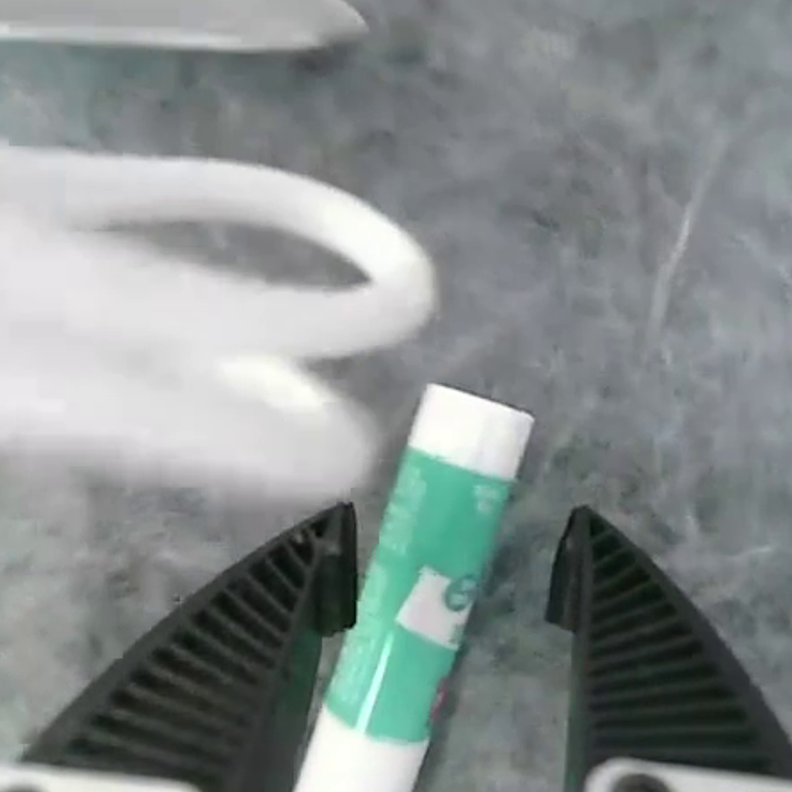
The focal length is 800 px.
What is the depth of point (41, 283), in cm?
16.8
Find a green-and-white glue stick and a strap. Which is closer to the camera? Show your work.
Green-and-white glue stick: pixel (435, 582), depth ~ 13.3 cm
Strap: pixel (214, 278), depth ~ 16.2 cm
Compare the depths: 13.3 < 16.2
Answer: green-and-white glue stick
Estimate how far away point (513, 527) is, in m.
0.147
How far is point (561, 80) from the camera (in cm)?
15.4
